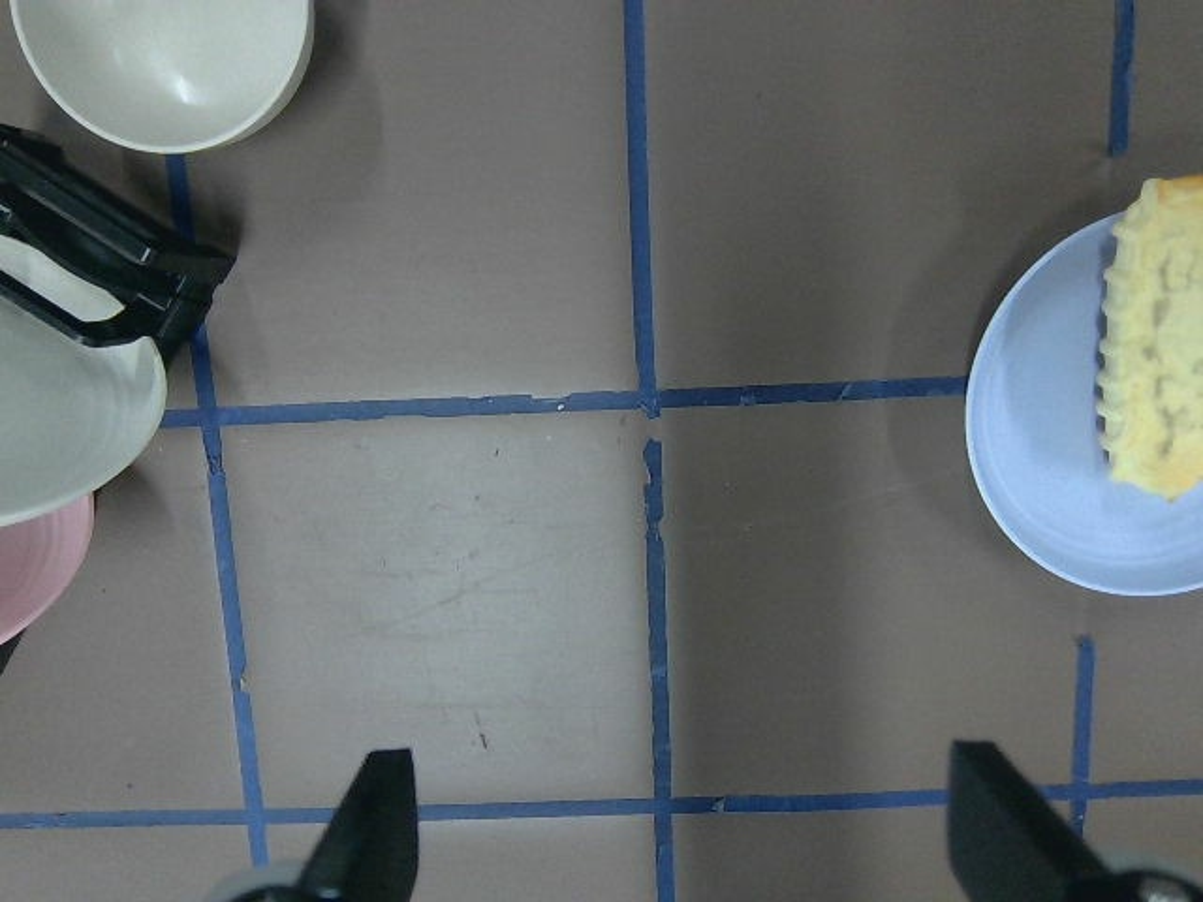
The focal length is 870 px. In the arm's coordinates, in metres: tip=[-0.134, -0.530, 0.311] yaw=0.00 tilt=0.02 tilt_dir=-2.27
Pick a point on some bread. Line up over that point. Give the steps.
Bread: pixel (1151, 348)
Where the gripper would land: (639, 485)
Gap right in the image ≈ 0.254 m
Gap up in the image ≈ 0.070 m
Image right, in the arm's axes = (cos(yaw), sin(yaw)) = (cos(0.00), sin(0.00)) = (1.000, 0.000)
Image up, in the arm's axes = (-sin(yaw), cos(yaw)) = (0.000, 1.000)
Move = gap right × image right + gap up × image up = 0.254 × (1.000, 0.000) + 0.070 × (0.000, 1.000) = (0.254, 0.070) m
New position = tip + move = (-0.134, -0.530) + (0.254, 0.070) = (0.120, -0.460) m
Length of the move = √(0.254² + 0.070²) = 0.263 m
Lined up before the move (within 0.02 m)? 0.263 ≥ 0.02, so no
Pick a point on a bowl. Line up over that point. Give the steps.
Bowl: pixel (164, 76)
Where the gripper would land: (639, 485)
Gap right in the image ≈ -0.237 m
Gap up in the image ≈ 0.217 m
Image right, in the arm's axes = (cos(yaw), sin(yaw)) = (cos(0.00), sin(0.00)) = (1.000, 0.000)
Image up, in the arm's axes = (-sin(yaw), cos(yaw)) = (0.000, 1.000)
Move = gap right × image right + gap up × image up = -0.237 × (1.000, 0.000) + 0.217 × (0.000, 1.000) = (-0.237, 0.217) m
New position = tip + move = (-0.134, -0.530) + (-0.237, 0.217) = (-0.371, -0.313) m
Length of the move = √((-0.237)² + 0.217²) = 0.321 m
Lined up before the move (within 0.02 m)? 0.321 ≥ 0.02, so no
